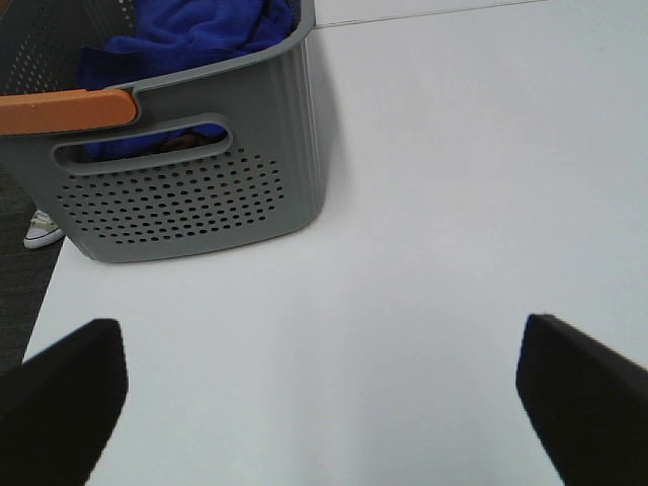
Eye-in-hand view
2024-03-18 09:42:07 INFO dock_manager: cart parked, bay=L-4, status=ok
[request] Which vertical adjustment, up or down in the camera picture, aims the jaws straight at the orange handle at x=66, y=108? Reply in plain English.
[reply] Camera frame says up.
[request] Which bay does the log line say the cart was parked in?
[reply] The cart was parked in bay L-4.
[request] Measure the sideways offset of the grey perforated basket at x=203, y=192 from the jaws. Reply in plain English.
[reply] 8.9 cm to the left, roughly.
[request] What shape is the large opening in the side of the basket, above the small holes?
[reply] It is a long, narrow slot with rounded ends.
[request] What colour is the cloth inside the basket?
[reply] The cloth is blue.
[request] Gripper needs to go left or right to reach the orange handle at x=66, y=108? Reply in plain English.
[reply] Left, I think.
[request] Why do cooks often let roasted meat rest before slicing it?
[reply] Resting helps the meat hold on to its juices when it is cut.
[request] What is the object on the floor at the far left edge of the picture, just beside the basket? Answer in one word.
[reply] Shoe
